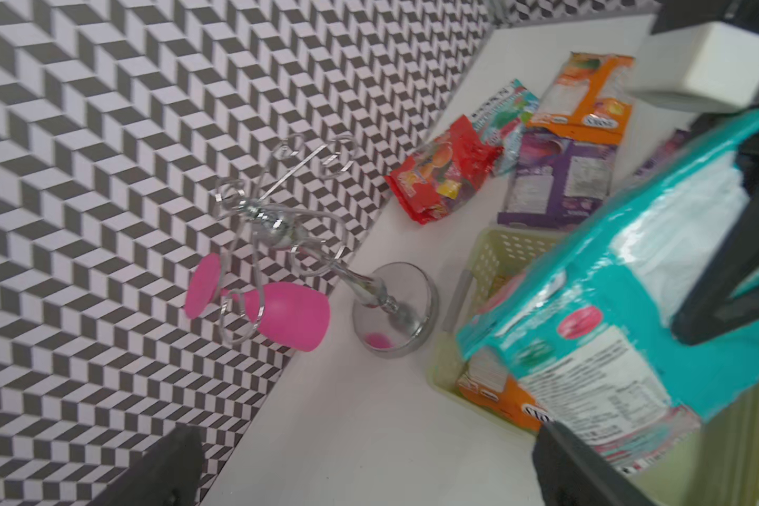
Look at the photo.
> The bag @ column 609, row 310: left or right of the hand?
right
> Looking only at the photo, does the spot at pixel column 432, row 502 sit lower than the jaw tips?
yes
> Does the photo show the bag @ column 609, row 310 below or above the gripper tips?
above
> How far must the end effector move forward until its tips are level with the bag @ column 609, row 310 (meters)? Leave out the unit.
0.065
